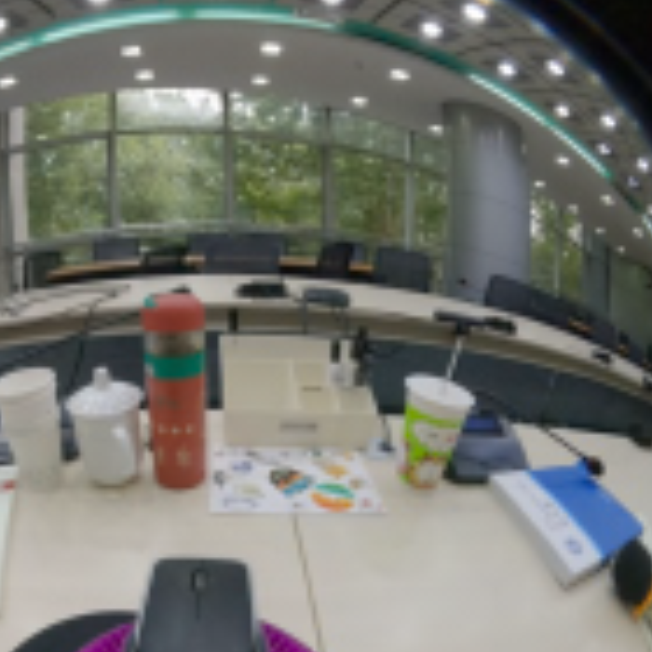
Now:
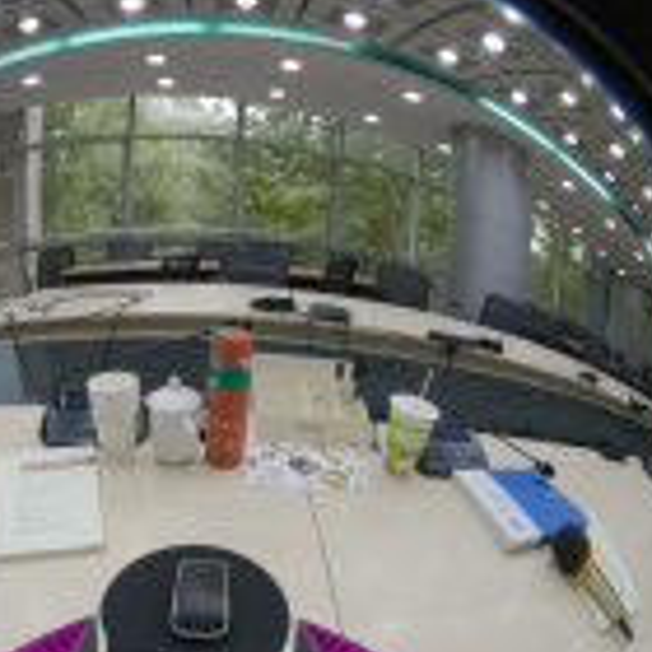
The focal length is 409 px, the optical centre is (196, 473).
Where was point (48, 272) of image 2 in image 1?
[35, 275]
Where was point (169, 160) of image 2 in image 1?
[160, 160]
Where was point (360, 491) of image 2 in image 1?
[370, 512]
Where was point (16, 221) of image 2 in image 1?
[2, 226]
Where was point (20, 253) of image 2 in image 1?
[8, 259]
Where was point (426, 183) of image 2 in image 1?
[420, 168]
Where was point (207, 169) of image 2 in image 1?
[198, 168]
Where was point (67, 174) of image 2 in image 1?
[57, 179]
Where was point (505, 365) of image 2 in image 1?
[518, 346]
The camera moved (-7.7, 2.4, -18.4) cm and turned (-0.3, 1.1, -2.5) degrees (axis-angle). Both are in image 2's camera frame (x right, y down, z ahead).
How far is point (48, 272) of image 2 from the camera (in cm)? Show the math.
Match in image 1: (35, 275)
Lens distortion: too large to triangulate
Depth by eye ≈ 397.3 cm
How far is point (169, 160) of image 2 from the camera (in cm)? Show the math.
Match in image 1: (160, 160)
Lens distortion: too large to triangulate
Depth by eye ≈ 387.3 cm
